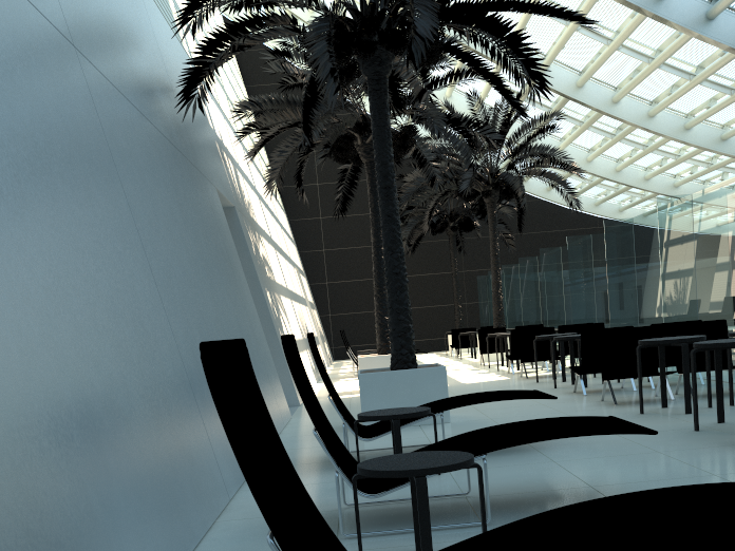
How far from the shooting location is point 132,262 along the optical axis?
6.05 meters

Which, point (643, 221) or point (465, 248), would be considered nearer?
point (643, 221)

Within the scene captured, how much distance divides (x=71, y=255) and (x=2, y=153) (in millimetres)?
657

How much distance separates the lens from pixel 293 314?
20.4 m

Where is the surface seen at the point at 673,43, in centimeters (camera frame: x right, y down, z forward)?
(603, -450, 1890)

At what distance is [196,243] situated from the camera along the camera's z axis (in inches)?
365

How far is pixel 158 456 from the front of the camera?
196 inches

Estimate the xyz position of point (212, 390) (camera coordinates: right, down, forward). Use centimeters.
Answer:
(-40, 30, 241)

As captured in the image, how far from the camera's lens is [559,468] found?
6635mm

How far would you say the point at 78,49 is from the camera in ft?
22.2

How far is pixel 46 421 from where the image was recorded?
11.6 feet

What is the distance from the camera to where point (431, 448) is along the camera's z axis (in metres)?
5.75

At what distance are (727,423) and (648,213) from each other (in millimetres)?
7561

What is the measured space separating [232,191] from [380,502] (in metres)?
10.2

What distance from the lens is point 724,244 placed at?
12.2 meters

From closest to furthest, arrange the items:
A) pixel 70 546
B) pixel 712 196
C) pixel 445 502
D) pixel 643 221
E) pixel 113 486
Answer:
pixel 70 546, pixel 113 486, pixel 445 502, pixel 712 196, pixel 643 221

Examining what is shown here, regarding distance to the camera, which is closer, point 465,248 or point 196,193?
point 196,193

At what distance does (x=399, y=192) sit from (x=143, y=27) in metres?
14.6

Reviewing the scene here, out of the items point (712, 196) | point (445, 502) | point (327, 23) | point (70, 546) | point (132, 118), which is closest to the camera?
point (70, 546)

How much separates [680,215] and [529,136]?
10.6 m

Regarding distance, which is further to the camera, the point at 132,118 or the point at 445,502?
the point at 132,118

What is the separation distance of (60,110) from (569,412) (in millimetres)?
6709

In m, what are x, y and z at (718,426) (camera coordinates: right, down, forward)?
(3.15, 1.34, 8.05)
